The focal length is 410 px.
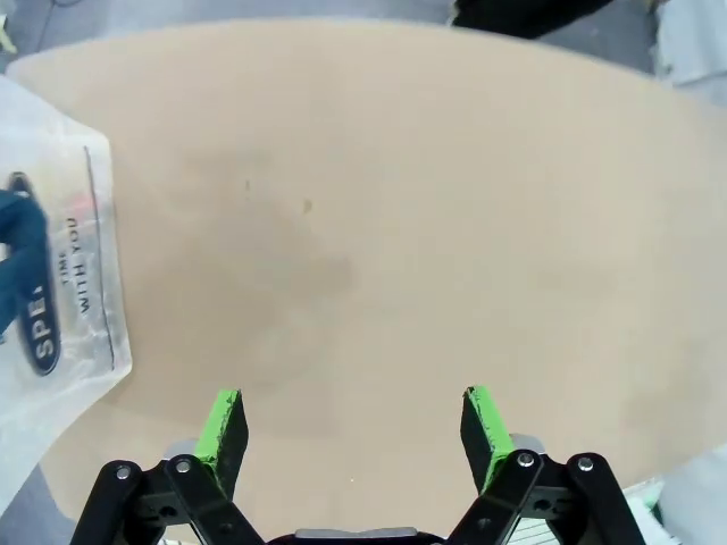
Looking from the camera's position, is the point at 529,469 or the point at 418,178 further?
the point at 418,178

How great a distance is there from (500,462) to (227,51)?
0.29 metres

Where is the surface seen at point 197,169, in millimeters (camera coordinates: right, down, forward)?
(-118, -84, 251)

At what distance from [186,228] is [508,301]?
25.0cm

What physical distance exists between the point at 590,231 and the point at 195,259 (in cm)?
31.7

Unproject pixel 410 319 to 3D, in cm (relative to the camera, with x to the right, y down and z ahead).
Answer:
(3.0, 1.9, 30.9)

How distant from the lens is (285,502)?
1.020 ft

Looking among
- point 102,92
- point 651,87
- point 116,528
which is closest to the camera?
point 116,528

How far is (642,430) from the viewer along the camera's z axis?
0.39m

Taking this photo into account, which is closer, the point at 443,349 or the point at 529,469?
the point at 529,469

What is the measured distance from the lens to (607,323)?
1.150 feet

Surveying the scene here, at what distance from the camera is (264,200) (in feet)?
0.86

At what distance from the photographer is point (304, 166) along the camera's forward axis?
0.869 ft

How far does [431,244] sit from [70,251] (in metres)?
0.26

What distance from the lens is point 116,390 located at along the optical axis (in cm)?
25.9

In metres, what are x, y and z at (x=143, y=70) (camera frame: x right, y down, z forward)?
(-0.163, -0.160, 0.231)

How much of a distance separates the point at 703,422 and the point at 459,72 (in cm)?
54.5

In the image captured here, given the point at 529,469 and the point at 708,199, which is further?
the point at 708,199

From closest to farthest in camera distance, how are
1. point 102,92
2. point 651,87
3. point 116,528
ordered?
point 116,528 → point 102,92 → point 651,87

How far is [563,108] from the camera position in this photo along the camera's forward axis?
0.29 meters

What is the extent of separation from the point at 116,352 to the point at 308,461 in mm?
173

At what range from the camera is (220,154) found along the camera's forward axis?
9.94 inches

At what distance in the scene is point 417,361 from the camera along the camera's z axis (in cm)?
31.8
